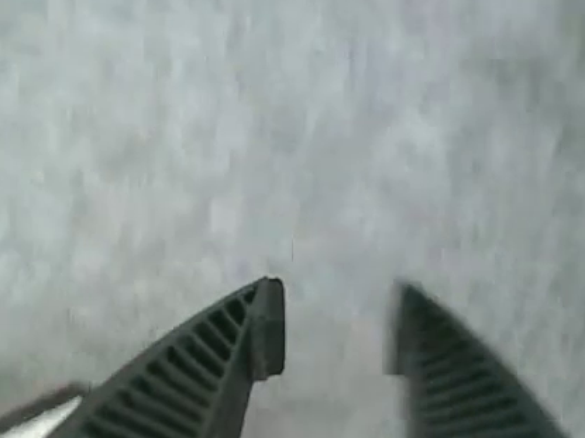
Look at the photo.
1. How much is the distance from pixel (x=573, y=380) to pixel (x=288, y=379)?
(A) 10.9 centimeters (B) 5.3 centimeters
A
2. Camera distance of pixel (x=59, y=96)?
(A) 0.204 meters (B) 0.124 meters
A
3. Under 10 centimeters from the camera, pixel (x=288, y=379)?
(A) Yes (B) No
B
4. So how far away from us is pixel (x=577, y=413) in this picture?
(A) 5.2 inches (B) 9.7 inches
B
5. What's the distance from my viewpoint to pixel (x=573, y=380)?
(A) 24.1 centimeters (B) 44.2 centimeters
A
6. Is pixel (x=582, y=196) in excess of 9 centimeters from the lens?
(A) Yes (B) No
A
